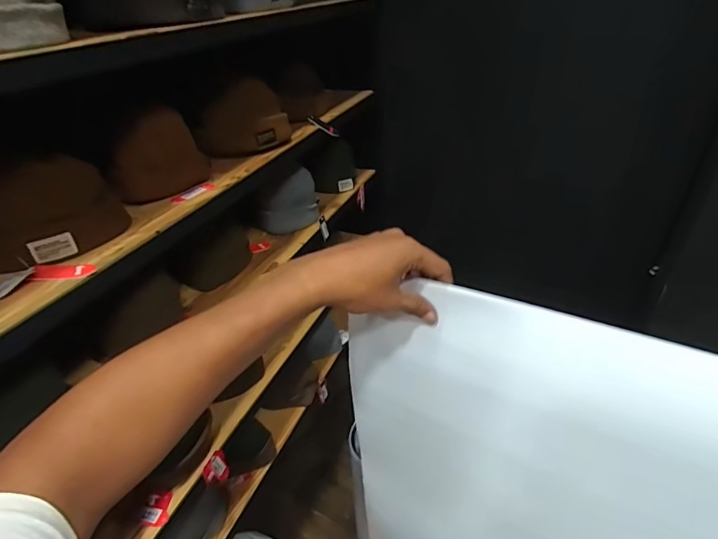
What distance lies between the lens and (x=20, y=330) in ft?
1.50

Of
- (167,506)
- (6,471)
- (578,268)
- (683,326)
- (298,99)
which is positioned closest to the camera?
(6,471)

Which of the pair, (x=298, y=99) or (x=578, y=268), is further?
(x=578, y=268)

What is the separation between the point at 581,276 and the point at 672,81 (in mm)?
517

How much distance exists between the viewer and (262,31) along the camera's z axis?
0.81 m

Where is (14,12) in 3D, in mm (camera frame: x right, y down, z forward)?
(-302, -225, 396)

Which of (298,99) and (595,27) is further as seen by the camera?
(595,27)

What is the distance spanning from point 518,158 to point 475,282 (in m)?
0.37

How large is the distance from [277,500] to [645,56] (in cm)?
166.9

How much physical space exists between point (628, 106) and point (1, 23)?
1.25 meters

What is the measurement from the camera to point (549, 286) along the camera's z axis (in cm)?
127.8

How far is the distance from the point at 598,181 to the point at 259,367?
100.4cm

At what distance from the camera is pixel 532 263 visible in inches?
49.87

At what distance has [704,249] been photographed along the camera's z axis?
1012mm

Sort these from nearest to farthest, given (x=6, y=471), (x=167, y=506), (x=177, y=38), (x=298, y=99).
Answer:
(x=6, y=471), (x=177, y=38), (x=167, y=506), (x=298, y=99)

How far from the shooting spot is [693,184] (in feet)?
3.33

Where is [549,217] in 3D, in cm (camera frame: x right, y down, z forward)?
(53.4, -14.7, 123.8)

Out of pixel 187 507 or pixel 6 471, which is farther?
pixel 187 507

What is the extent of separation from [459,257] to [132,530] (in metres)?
0.97

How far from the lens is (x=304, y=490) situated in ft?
5.00

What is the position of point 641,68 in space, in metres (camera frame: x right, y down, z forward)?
(0.687, -0.490, 1.075)

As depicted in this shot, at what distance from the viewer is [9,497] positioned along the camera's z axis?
0.904 ft

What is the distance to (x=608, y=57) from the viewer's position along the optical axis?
108.2cm
